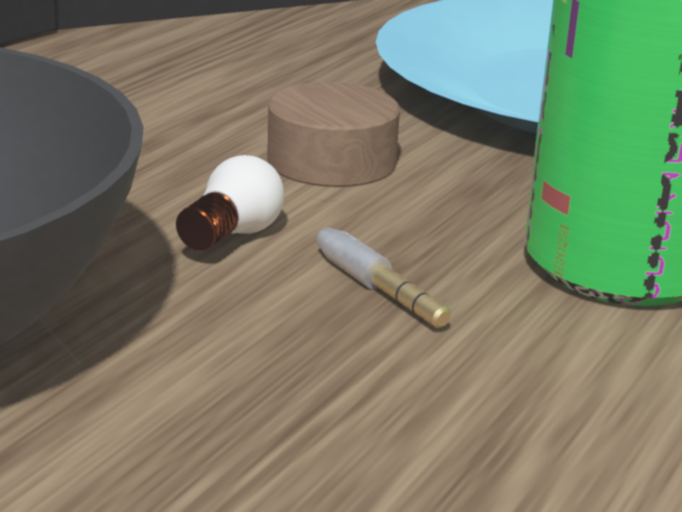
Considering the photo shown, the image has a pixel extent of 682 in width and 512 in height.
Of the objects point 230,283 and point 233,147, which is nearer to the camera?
point 230,283

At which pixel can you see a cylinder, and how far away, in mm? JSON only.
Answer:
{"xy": [332, 133], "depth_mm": 430}

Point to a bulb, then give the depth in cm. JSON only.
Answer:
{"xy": [232, 203], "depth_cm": 38.5}

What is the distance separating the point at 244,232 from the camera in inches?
15.72

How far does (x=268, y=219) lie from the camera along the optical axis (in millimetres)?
397

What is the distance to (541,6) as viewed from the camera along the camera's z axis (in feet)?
1.938

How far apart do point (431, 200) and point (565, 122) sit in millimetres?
83

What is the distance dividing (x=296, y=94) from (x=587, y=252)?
0.441 ft

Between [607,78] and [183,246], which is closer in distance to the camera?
[607,78]

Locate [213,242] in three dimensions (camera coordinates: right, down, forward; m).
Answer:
(-0.037, -0.004, 0.377)

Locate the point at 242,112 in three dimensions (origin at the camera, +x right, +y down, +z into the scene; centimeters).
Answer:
(-3.7, -5.4, 49.8)

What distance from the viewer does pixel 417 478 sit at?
0.297m

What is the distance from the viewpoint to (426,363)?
1.120ft

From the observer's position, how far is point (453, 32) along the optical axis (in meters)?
0.562

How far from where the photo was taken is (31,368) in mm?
331

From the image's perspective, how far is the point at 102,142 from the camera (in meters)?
0.357

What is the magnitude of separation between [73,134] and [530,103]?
0.205 metres

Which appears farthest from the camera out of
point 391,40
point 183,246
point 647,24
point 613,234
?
point 391,40
